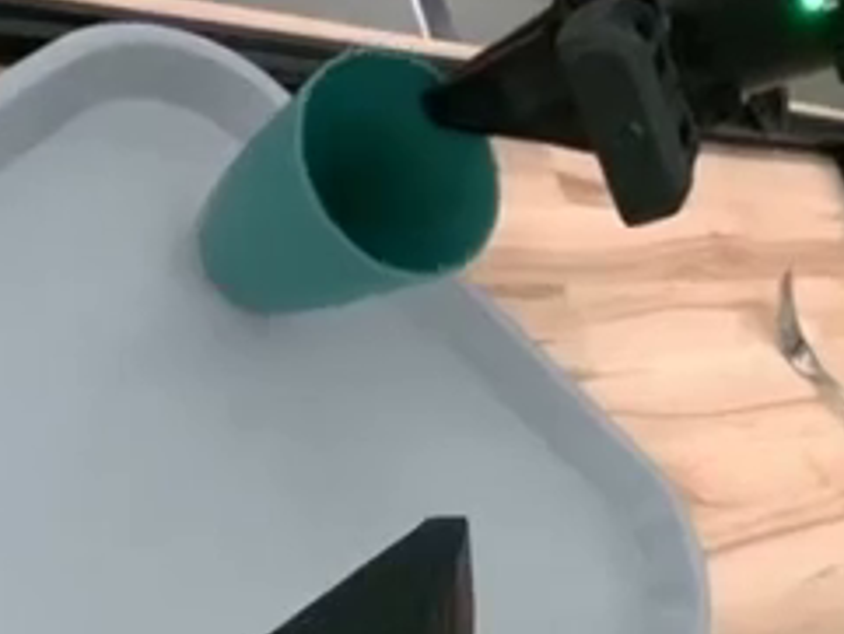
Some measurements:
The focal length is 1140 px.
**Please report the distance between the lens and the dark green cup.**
38 cm

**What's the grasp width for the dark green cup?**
10 cm

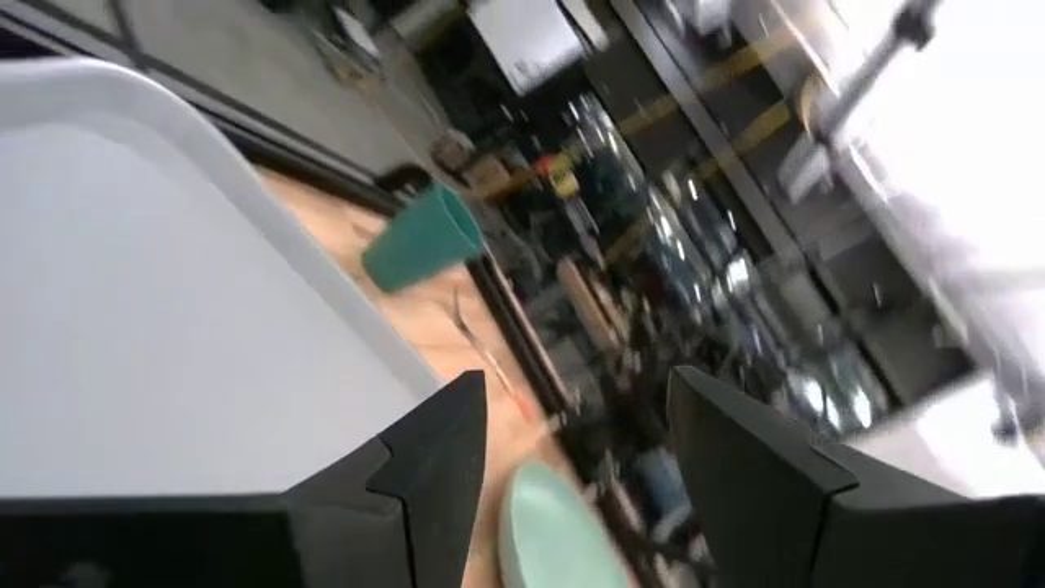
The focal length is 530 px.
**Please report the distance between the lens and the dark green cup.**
48 cm

